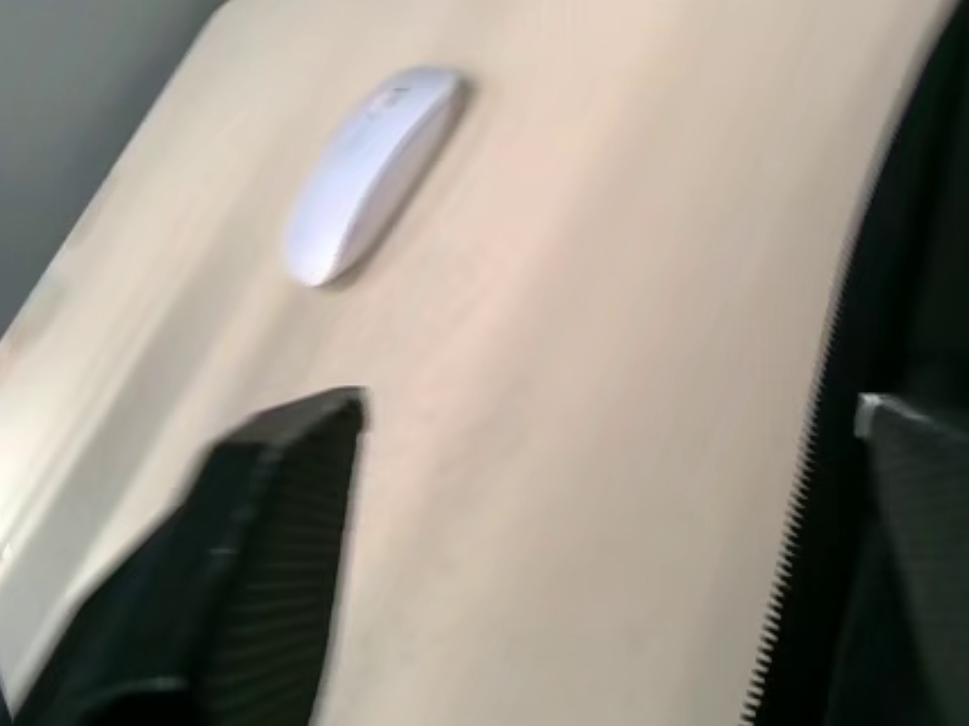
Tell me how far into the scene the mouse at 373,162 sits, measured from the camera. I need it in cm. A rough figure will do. approx. 38 cm
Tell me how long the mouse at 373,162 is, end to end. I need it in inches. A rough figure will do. approx. 4 in
